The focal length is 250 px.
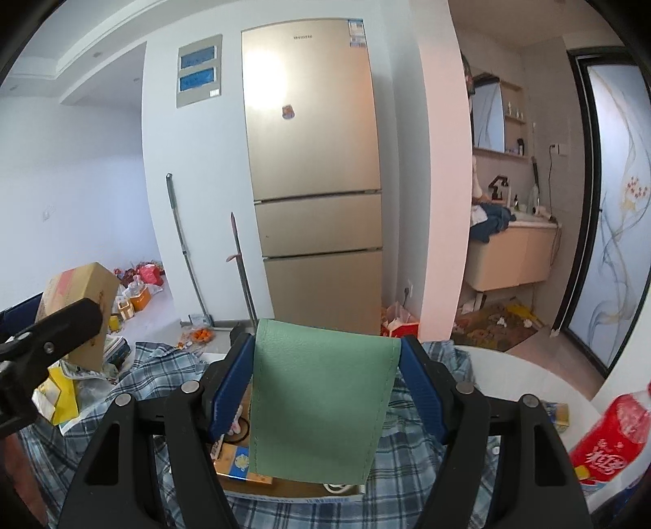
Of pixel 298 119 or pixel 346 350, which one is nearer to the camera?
pixel 346 350

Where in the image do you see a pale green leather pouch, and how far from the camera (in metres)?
[322,403], 0.108 metres

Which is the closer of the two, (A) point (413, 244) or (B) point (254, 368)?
(B) point (254, 368)

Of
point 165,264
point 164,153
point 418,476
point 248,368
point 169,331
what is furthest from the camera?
point 169,331

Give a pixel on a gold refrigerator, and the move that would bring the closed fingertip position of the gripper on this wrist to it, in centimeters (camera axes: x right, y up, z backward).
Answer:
(313, 163), offset (-4.3, 46.1, -78.6)

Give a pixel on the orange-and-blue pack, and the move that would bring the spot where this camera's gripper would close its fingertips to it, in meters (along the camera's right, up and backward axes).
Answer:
[234, 458], offset (-0.121, -0.211, -0.119)

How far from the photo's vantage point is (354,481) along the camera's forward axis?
0.345ft

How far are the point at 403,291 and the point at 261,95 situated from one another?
137.6 centimetres

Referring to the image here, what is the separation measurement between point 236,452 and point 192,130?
5.490ft

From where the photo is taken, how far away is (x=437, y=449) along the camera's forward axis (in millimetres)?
247

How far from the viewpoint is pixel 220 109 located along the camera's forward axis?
1.21 metres

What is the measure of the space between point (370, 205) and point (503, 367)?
2.579ft

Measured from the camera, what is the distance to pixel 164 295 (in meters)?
2.35

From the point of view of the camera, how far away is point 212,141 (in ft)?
4.23

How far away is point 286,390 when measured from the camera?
0.357 ft

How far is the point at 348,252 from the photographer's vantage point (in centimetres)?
106.5

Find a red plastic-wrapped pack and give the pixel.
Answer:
(610,440)

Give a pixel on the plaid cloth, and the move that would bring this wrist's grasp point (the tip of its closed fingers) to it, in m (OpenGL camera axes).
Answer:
(163, 374), offset (-0.315, -0.164, -0.254)

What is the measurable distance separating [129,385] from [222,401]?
1.474 ft

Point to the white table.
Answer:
[529,379]

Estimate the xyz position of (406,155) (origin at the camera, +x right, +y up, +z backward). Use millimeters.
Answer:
(463, 659, -1258)

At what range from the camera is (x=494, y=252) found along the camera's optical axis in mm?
1140

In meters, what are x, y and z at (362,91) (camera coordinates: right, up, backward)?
(0.152, 0.715, -0.799)
